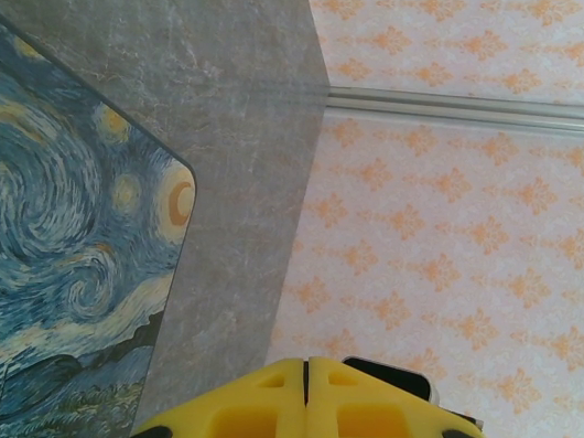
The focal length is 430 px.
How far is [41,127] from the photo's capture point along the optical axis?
0.381 ft

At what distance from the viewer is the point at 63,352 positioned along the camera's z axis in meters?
0.14

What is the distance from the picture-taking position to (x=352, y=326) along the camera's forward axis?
654 mm

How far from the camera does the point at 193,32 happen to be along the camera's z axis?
31.1 centimetres

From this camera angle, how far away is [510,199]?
0.65m

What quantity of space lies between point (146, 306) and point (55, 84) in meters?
0.09

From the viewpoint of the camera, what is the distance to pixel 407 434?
2.57 inches

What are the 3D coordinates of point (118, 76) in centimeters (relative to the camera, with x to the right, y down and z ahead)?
(-9.8, -8.0, 24.6)

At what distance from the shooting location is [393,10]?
21.66 inches

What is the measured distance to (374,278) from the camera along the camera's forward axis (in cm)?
66.8

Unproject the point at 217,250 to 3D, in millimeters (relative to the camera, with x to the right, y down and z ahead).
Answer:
(-69, 30, 405)

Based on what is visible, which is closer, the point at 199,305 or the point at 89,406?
the point at 89,406

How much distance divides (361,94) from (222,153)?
42.2cm

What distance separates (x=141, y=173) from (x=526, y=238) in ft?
2.04

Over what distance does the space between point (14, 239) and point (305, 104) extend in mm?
518

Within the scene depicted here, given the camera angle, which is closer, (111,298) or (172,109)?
(111,298)

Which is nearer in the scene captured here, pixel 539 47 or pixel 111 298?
pixel 111 298

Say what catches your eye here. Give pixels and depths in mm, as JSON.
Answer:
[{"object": "box lid", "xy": [42, 265], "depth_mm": 124}]
